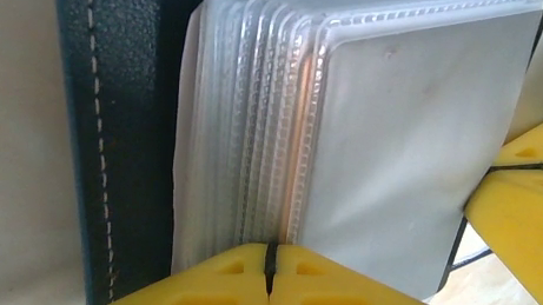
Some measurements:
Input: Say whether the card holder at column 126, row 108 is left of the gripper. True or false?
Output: True.
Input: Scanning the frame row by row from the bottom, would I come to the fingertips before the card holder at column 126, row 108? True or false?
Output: True.
